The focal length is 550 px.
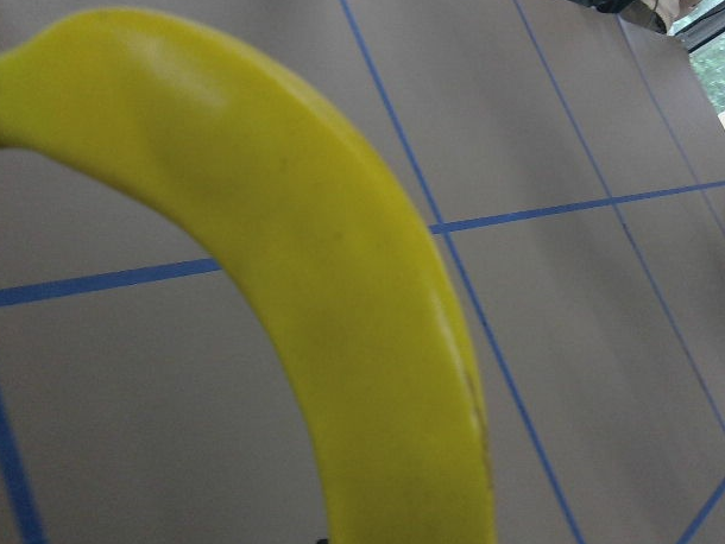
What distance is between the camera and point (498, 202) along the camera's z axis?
63.4cm

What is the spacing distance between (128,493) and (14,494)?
2.18 inches

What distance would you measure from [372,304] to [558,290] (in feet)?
1.914

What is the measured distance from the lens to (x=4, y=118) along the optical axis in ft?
0.364

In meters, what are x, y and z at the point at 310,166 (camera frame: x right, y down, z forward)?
(-0.009, -0.019, 0.101)

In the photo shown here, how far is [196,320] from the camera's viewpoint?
0.368 meters

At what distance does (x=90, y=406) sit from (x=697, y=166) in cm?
118.0

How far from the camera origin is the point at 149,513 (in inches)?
12.20

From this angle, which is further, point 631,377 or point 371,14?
point 631,377

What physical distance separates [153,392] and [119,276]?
7.6 cm

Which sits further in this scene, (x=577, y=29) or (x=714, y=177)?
(x=714, y=177)

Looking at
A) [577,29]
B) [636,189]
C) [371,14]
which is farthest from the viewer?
[577,29]

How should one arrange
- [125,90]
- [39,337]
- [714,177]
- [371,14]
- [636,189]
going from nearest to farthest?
[125,90] → [39,337] → [371,14] → [636,189] → [714,177]

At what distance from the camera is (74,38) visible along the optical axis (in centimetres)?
10.4

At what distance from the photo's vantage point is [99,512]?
0.296m

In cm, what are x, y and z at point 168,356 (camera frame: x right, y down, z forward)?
(-12.2, 5.3, 34.8)

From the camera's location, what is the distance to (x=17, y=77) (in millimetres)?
108

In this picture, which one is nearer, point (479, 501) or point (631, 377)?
point (479, 501)

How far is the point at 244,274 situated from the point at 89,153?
3.8 centimetres

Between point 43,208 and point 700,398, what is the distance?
808 millimetres

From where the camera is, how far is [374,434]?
4.03 inches

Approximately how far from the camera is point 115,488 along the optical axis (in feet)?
1.000

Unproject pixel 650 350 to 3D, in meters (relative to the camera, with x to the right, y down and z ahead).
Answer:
(0.375, 0.103, 0.716)
